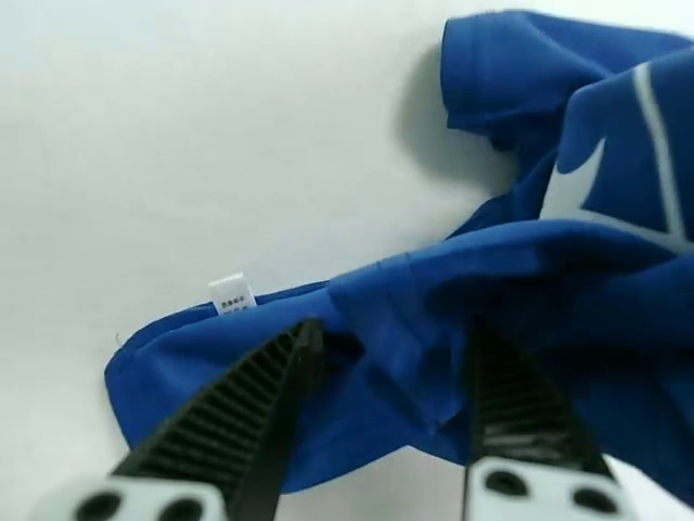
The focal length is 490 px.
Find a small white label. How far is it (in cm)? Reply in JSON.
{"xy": [232, 292], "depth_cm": 20.5}
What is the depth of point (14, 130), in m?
0.21
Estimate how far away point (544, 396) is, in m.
0.10
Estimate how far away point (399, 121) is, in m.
0.21
